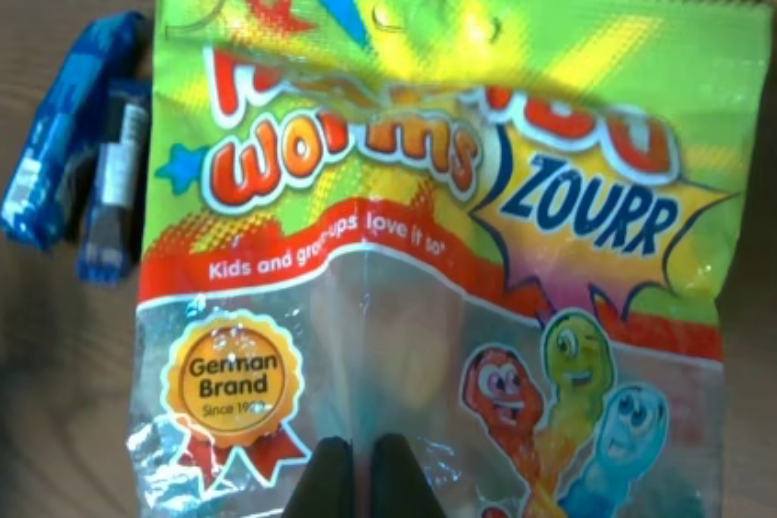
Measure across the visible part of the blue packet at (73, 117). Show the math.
Physical size ≈ 16.8 cm
Edge pixels: (21, 241), (116, 16)
Size in the image = √((116 − 21)² + (241 − 16)²) = 244 px
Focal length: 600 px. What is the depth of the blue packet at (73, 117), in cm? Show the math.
Depth = focal length × physical size / size in the image = 600 × 16.8 / 244 = 41.3 cm
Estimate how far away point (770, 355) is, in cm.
23.8
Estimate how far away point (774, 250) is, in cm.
24.7
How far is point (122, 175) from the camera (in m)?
0.382
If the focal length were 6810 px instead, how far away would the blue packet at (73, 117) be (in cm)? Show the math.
Depth = focal length × physical size / size in the image = 6810 × 16.8 / 244 = 468.9 cm
